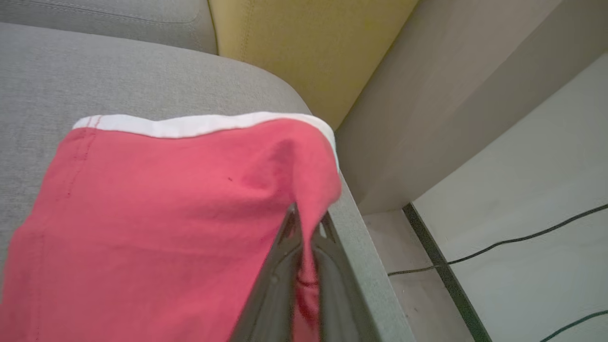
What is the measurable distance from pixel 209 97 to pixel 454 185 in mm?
656

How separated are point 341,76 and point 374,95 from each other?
0.10 metres

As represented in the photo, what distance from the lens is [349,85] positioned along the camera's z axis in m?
0.49

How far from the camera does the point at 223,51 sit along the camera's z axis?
0.43 metres

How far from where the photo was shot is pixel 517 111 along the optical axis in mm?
455

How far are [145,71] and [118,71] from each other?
0.084 ft

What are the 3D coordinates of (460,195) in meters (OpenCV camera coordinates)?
(0.428, 0.014, 0.635)

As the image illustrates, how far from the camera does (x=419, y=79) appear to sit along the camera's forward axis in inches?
16.88

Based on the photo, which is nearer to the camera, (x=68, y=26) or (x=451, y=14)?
(x=68, y=26)

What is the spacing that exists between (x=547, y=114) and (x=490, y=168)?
0.15 metres

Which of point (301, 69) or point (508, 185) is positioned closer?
point (301, 69)

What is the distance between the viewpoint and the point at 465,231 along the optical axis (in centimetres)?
63.5

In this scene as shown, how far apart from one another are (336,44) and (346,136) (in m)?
0.24

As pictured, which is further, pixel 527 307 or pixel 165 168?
pixel 527 307

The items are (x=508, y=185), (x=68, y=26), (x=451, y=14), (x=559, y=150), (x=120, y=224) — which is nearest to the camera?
(x=120, y=224)

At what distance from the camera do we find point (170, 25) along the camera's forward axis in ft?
1.25

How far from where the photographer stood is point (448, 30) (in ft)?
1.24

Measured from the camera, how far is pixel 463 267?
2.160ft

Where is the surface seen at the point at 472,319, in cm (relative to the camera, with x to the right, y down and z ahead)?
(47.2, 36.3, 63.7)

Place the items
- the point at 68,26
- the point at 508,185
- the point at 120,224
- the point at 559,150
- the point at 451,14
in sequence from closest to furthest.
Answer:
the point at 120,224 → the point at 68,26 → the point at 451,14 → the point at 559,150 → the point at 508,185

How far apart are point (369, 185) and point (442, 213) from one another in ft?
0.94

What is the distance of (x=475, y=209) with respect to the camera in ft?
1.99

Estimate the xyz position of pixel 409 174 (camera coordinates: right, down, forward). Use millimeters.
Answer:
(254, -38, 565)
